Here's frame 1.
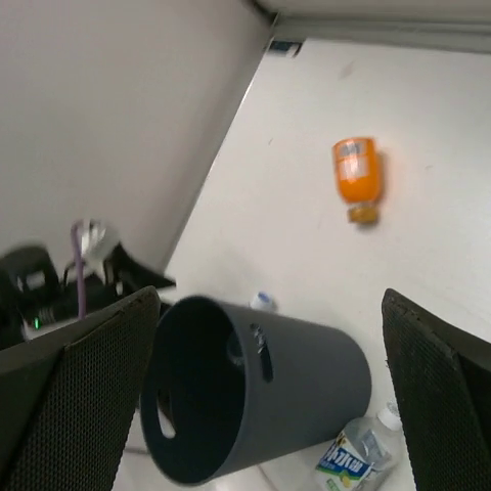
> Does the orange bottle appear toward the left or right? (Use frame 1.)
Right.
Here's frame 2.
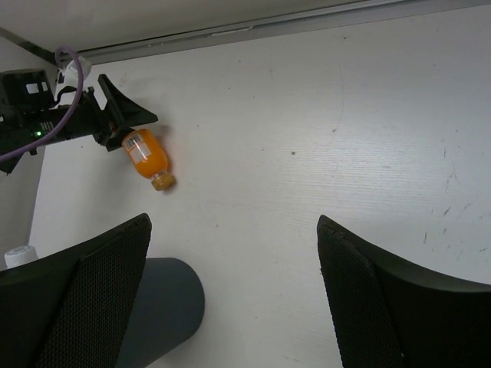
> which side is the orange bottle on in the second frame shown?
Left.
